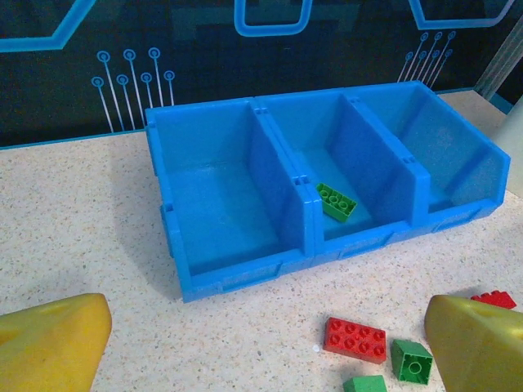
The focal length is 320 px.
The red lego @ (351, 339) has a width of 3.4 cm.
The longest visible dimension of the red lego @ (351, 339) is 6.6 cm.
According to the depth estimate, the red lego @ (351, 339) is 34.4 cm from the camera.
